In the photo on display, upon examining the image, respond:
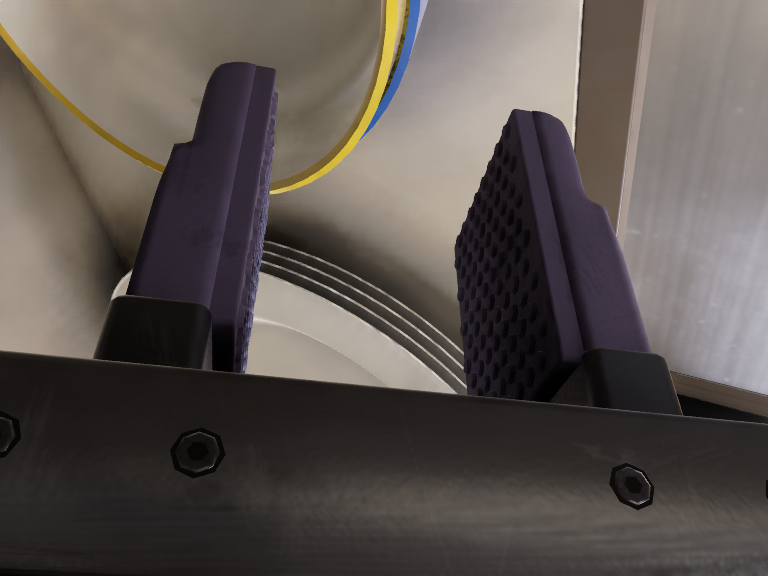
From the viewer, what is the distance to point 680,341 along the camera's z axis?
1.518ft

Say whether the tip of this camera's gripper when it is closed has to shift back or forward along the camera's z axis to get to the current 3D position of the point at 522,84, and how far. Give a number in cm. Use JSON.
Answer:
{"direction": "forward", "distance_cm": 9.4}

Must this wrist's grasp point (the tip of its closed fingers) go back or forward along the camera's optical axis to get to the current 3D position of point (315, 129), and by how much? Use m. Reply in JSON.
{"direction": "forward", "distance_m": 0.075}

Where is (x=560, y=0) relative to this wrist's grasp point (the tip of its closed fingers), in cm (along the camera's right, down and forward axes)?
(5.4, -6.3, 7.1)

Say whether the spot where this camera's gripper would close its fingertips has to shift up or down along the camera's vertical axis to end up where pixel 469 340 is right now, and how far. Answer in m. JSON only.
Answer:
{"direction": "down", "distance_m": 0.033}

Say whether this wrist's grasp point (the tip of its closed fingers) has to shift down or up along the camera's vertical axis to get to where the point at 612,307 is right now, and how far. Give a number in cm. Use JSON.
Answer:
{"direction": "down", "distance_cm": 2.6}

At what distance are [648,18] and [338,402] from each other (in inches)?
7.09

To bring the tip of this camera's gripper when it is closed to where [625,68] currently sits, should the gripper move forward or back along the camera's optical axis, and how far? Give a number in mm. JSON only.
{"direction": "forward", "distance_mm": 75}

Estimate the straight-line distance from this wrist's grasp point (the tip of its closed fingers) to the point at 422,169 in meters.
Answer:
0.141

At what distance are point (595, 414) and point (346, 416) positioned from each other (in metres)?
0.027

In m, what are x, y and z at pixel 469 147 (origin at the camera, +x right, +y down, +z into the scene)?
(0.032, -0.052, 0.250)

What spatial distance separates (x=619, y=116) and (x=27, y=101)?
0.299m

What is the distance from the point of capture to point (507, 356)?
0.347 feet

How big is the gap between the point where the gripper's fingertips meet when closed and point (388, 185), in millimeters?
154

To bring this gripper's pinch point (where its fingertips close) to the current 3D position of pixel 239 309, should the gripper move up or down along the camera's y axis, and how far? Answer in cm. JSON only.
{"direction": "down", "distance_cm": 2.6}

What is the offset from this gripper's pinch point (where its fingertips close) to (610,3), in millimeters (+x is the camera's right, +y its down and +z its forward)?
(67, -59, 65)

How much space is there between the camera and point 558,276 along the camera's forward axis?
9.5cm

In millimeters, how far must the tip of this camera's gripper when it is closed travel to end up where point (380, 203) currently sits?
162

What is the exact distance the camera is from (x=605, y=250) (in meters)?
0.099

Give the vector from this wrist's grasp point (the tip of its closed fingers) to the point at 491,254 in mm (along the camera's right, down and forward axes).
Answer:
(20, 17, -12)
